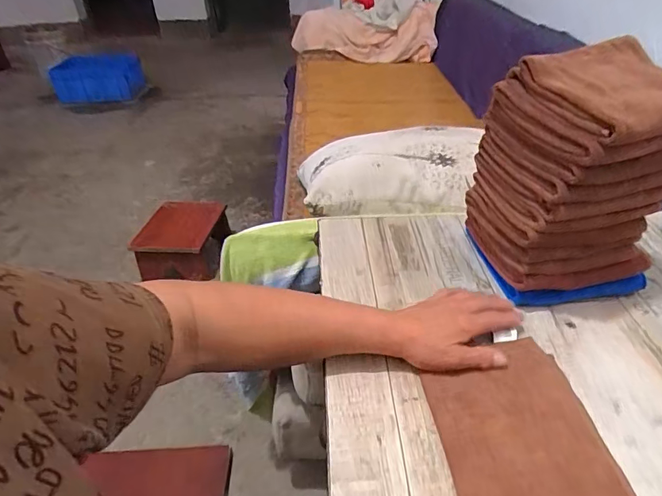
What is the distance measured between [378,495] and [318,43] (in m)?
2.090

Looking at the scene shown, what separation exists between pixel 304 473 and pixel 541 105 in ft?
3.096

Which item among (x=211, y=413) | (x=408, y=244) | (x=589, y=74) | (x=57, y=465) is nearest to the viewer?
(x=57, y=465)

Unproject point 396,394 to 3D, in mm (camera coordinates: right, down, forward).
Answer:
(64, 143, 423)

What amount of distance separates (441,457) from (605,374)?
0.204m

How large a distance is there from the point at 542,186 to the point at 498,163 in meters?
0.069

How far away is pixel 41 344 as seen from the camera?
0.239m

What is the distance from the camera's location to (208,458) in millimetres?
636

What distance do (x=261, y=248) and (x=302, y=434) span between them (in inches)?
15.83

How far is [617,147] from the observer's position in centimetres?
36.4

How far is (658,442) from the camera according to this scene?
1.236 ft

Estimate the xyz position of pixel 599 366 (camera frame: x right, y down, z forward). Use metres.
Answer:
(0.280, 0.124, 0.445)

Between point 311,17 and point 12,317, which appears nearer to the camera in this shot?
point 12,317

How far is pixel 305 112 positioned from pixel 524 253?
1283 mm

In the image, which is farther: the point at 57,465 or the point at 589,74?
the point at 589,74

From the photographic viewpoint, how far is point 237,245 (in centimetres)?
66.7

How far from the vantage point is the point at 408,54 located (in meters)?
2.190

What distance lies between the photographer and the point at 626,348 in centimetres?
46.6

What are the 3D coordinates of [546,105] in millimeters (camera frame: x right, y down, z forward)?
(209, -138, 415)

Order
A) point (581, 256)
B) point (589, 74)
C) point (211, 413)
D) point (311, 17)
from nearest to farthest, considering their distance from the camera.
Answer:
point (589, 74) → point (581, 256) → point (211, 413) → point (311, 17)

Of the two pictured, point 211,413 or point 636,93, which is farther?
point 211,413

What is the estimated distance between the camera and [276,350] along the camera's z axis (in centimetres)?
40.5

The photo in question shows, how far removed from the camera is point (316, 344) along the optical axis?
418 millimetres
